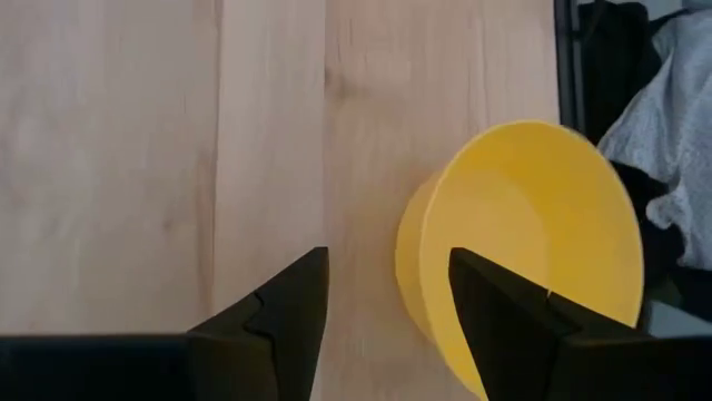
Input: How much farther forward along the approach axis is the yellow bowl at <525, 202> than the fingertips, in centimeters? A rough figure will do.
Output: around 11 cm
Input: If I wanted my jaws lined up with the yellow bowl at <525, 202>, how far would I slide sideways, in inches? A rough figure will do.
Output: 3 in right
